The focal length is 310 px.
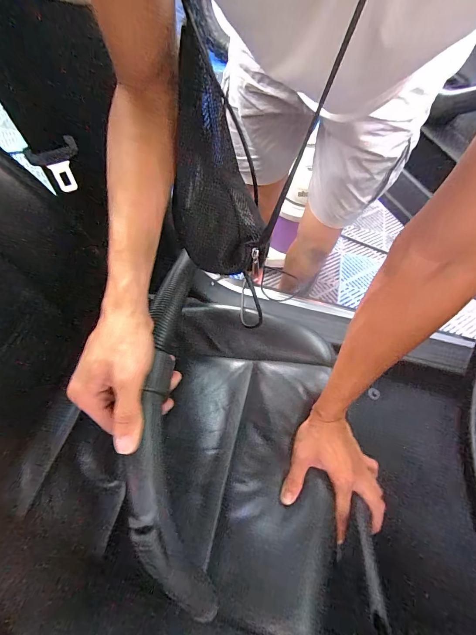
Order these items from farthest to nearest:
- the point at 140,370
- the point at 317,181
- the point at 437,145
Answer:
the point at 437,145 → the point at 317,181 → the point at 140,370

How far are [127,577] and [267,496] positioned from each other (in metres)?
0.201

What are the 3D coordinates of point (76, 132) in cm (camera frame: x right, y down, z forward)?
(-23.0, -26.2, 43.7)

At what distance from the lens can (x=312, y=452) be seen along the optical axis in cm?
40.0

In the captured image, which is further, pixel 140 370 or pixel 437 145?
pixel 437 145

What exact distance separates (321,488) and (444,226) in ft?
1.102

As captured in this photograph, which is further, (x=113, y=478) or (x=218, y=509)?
(x=113, y=478)

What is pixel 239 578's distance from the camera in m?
0.358

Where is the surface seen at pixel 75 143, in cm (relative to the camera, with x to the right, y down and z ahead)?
(-23.4, -25.0, 44.3)

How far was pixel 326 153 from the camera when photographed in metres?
0.581

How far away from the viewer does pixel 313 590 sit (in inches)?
13.50

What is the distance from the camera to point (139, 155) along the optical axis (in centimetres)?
31.1

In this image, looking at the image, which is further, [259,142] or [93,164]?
[259,142]

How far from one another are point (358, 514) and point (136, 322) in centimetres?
35.7

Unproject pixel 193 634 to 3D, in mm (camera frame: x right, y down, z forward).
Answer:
(-47, 340, 330)

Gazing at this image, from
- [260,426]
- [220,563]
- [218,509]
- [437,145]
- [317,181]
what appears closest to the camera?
[220,563]

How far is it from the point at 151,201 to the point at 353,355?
0.894 ft

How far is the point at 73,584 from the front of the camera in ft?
1.292

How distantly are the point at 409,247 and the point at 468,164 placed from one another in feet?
0.233

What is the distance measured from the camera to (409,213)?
32.92 inches

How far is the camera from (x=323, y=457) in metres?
0.398

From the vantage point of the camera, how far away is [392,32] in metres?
0.189

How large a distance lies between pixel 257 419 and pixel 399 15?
0.441 metres
